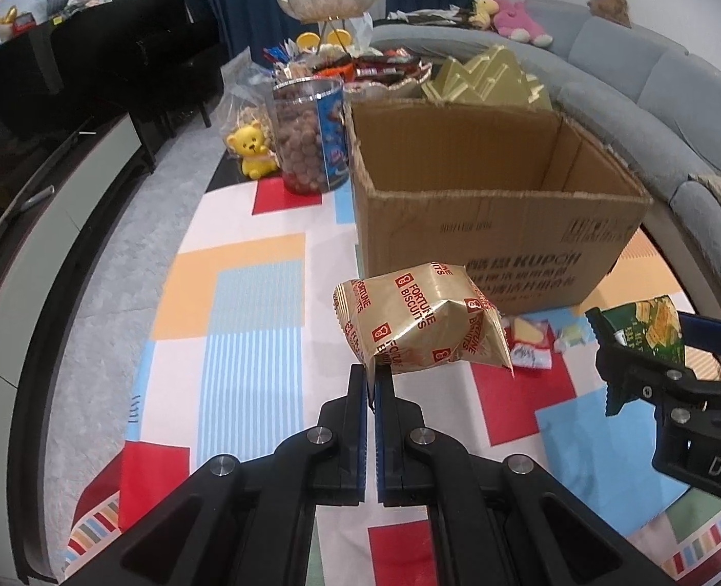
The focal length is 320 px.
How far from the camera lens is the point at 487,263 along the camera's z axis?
0.676ft

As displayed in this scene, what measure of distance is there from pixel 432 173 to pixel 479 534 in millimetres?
315

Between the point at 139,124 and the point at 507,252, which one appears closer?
the point at 507,252

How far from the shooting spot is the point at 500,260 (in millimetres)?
204

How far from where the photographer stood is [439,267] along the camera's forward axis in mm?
121

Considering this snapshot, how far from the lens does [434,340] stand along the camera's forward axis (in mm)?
110

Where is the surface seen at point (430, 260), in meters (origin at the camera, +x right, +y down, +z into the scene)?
(0.045, -0.021, 0.199)

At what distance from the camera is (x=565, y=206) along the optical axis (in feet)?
0.54

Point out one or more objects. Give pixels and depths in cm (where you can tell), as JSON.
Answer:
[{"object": "yellow bear", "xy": [252, 153], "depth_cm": 41.4}, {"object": "packet", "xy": [645, 330]}, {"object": "open cardboard box", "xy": [496, 248], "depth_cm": 19.5}, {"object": "coloured mat", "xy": [251, 304], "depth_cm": 30.9}]

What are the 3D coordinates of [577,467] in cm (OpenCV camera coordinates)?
(18.3, 14.9, 18.9)

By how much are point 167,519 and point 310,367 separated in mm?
220

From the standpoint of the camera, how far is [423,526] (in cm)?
18.3

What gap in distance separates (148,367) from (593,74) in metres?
2.27

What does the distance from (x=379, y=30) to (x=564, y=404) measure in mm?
2060

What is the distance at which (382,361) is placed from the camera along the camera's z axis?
0.11m

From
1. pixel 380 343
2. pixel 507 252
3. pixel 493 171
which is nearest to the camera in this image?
pixel 380 343

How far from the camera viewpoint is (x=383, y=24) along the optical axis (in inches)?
59.16

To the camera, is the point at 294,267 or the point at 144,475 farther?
the point at 294,267
